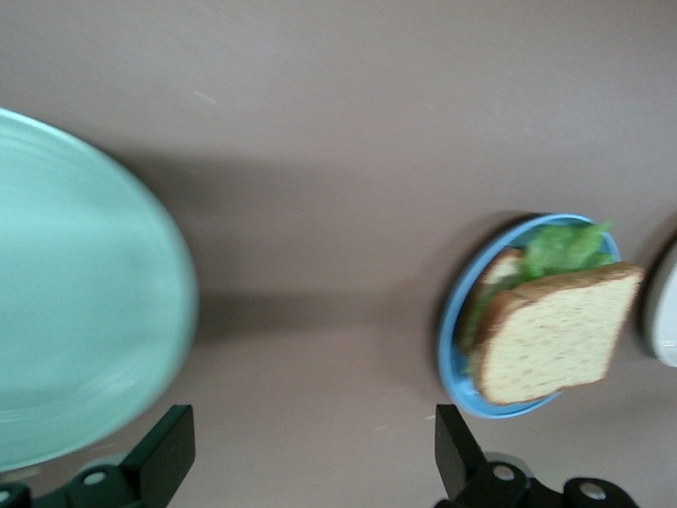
Q: farther from camera: point column 626, row 378 than point column 359, row 384?
A: Yes.
Q: From where this photo was taken, how far away is point column 76, row 362?
A: 24.4 cm.
Q: Between point column 76, row 362 and point column 218, row 254, what's the distance?
A: 10.5 cm.
Q: What depth would a depth sensor at the camera report for point column 102, row 212?
A: 22.0 cm.
Q: Quick one: depth of point column 218, row 254?
A: 26.2 cm.
